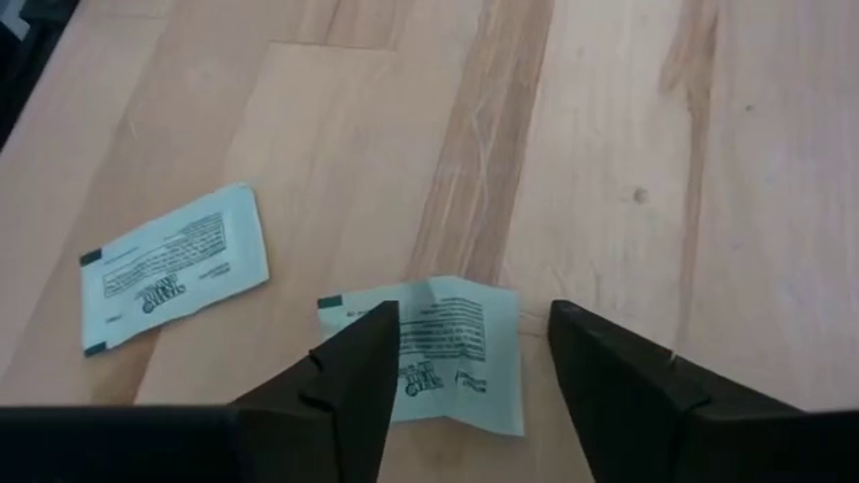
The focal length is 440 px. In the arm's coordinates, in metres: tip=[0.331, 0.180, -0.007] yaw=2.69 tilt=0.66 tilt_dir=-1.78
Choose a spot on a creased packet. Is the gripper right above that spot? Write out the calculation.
Creased packet: at (450, 345)
Going straight down, the gripper lands at: (475, 319)
Offset right in the picture ~ -0.007 m
Offset up in the picture ~ -0.007 m
Picture right, in the arm's axes = (cos(yaw), sin(yaw)) = (cos(2.69), sin(2.69)) = (-0.900, 0.436)
Picture up, in the arm's axes = (-sin(yaw), cos(yaw)) = (-0.436, -0.900)
Move = offset right * picture right + offset up * picture up = -0.007 * (-0.900, 0.436) + (-0.007) * (-0.436, -0.900) = (0.009, 0.003) m
Goal = tip + move = (0.331, 0.180) + (0.009, 0.003) = (0.340, 0.183) m
Distance to move = sqrt(0.009**2 + 0.003**2) = 0.009 m
Lined up (within 0.02 m)? 0.009 < 0.02, so yes
